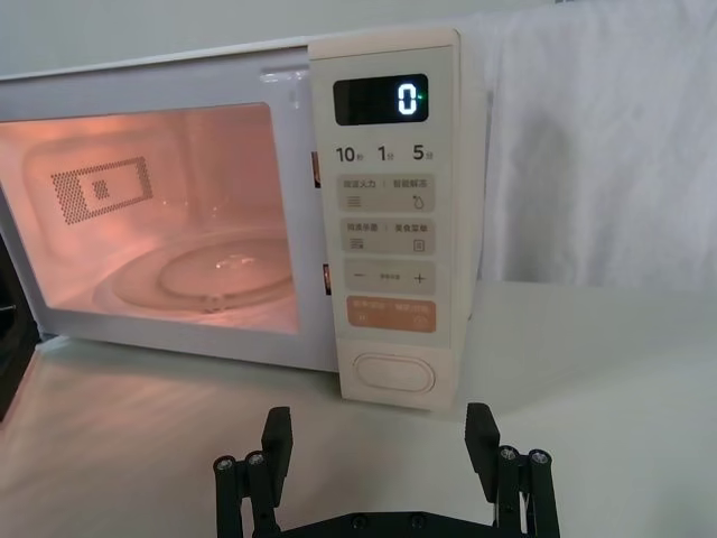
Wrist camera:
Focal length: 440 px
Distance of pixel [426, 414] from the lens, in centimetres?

approx. 32.7 centimeters

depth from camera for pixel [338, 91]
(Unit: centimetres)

approx. 24.3 centimeters

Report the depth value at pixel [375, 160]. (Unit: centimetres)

approx. 25.2 centimeters

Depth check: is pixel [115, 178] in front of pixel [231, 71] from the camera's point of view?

no

